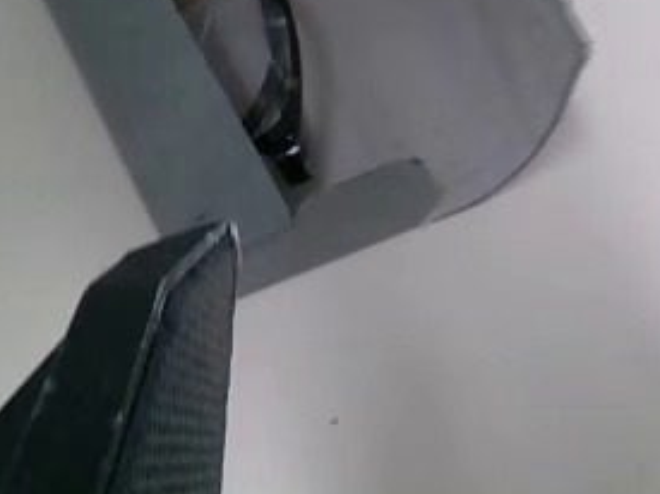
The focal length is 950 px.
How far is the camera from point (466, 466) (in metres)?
0.190

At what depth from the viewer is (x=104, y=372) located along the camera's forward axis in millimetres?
70

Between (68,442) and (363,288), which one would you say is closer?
(68,442)

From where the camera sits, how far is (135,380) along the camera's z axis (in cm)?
7.0

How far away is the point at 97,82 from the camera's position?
0.209 m

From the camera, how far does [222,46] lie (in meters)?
0.226

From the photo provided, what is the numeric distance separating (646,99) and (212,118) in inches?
5.22

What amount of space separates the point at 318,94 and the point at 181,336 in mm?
160

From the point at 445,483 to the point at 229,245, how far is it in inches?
4.10

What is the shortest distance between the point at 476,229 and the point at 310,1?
76 mm

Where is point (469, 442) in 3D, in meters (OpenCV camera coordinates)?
(0.028, 0.039, 0.193)

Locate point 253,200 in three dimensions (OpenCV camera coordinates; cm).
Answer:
(-1.4, -0.9, 18.2)

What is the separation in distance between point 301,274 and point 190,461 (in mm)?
130

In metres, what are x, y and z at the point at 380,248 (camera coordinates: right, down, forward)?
(0.012, 0.000, 0.215)

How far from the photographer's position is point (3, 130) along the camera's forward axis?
0.695 ft

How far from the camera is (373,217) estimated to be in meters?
0.210

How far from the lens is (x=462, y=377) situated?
20.0 centimetres

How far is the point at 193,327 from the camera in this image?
0.269ft
